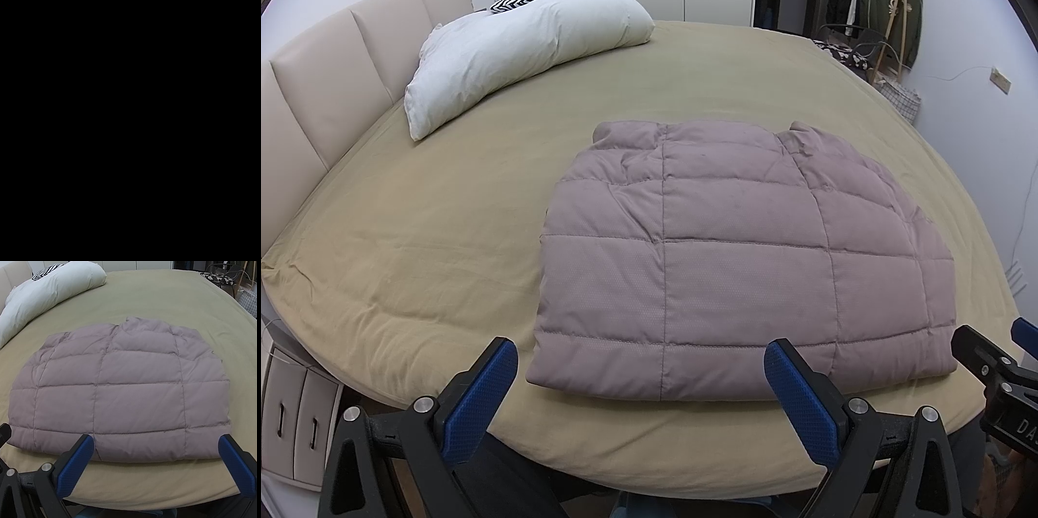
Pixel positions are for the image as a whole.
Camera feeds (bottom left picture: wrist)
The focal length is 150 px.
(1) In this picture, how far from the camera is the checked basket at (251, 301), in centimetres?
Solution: around 124.8 centimetres
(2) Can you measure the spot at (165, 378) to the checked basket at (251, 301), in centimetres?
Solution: around 213.8 centimetres
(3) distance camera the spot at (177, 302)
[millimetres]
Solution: around 579 millimetres
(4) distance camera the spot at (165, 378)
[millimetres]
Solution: around 254 millimetres
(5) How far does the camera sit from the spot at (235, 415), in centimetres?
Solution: around 24.2 centimetres
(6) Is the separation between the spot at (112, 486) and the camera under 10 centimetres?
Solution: no
